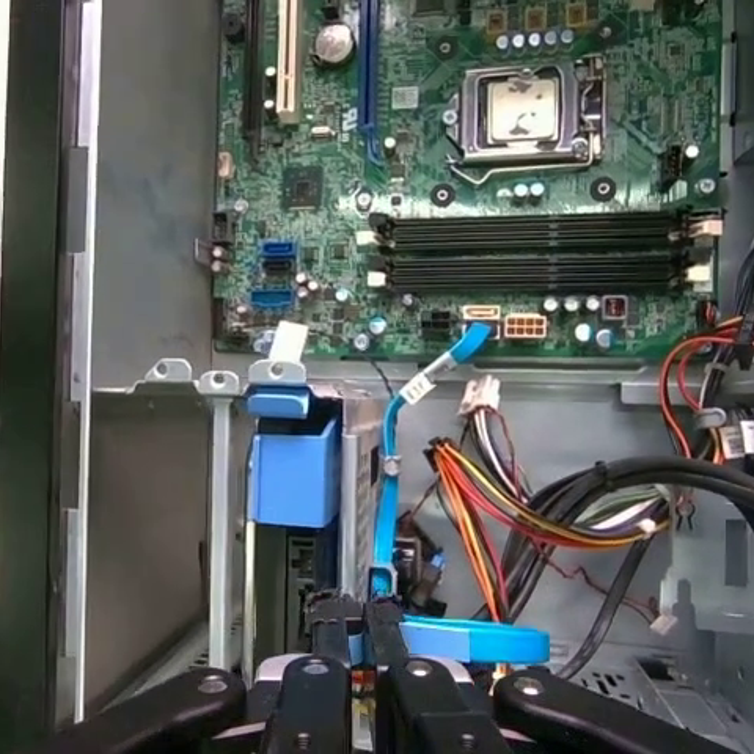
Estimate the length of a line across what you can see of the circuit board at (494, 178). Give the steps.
Real size ≈ 24.8 cm
Edges: (218, 177), (719, 180)
Apparent size = √((719 - 218)² + (180 - 177)²) = 501 px
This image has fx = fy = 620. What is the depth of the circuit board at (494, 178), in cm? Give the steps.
Distance from the camera = focal length · real size / apparent size = 620 · 24.8 / 501 = 30.7 cm
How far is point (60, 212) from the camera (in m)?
0.187
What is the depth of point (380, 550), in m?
0.253
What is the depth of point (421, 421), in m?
0.327
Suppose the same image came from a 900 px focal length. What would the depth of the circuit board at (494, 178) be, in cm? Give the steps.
Distance from the camera = focal length · real size / apparent size = 900 · 24.8 / 501 = 44.6 cm
